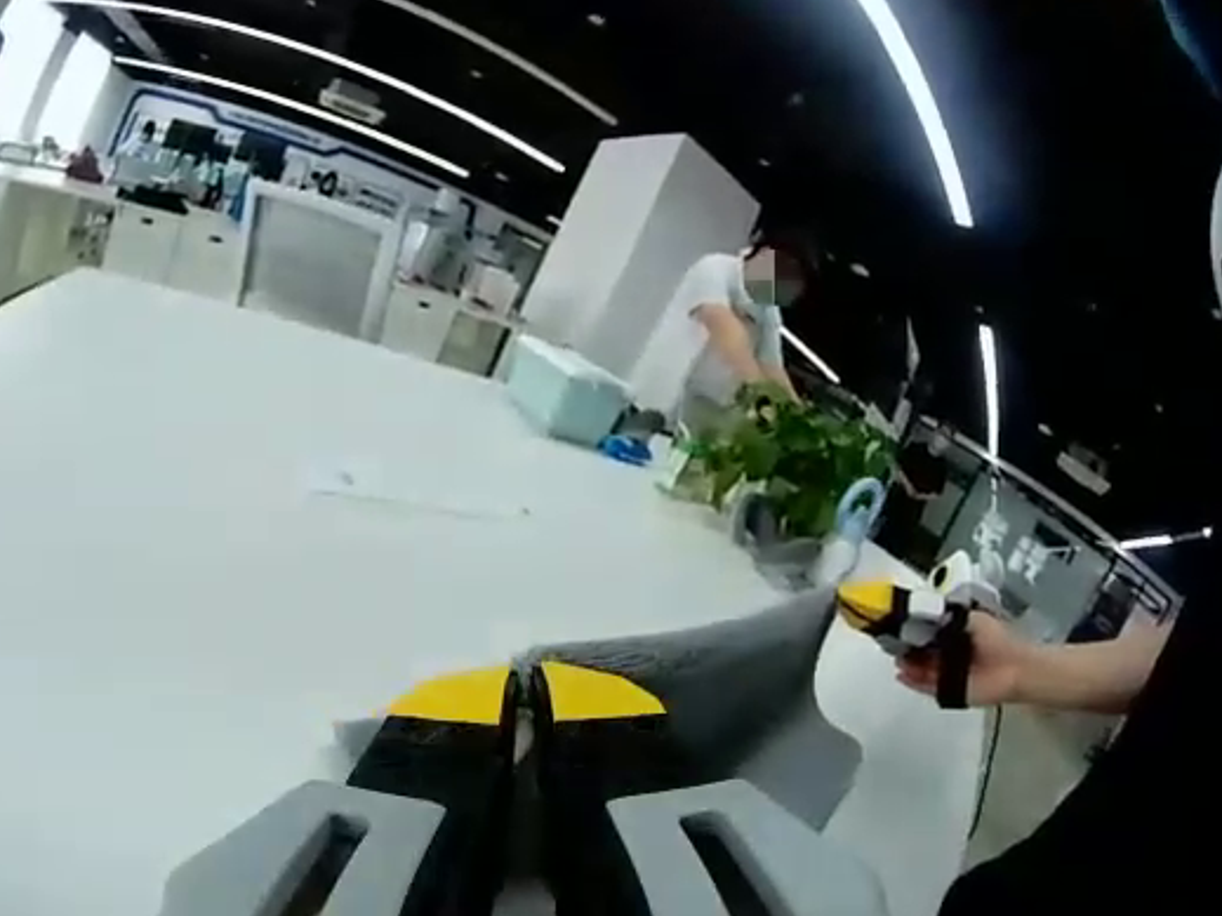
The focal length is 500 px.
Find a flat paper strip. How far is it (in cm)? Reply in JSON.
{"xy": [396, 493], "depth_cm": 45.4}
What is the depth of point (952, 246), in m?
2.404
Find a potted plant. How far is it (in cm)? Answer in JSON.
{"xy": [797, 474], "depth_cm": 75.6}
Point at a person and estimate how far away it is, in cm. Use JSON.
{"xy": [726, 326], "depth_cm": 148.3}
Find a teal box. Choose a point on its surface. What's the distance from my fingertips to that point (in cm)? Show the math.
Where the fingertips would meet: pixel (534, 631), depth ~ 12.4 cm
Teal box: pixel (570, 389), depth ~ 87.3 cm
Ahead = object depth - fingertip depth = 87.3 - 12.4 = 74.9 cm
Right of the fingertips ~ 5.0 cm
Down from the fingertips ~ -13.6 cm
Straight-line distance = sqrt(ahead**2 + right**2 + down**2) = sqrt(74.9**2 + 5.0**2 + (-13.6)**2) = 76.3 cm
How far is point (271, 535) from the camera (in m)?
0.308
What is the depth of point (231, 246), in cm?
189.8
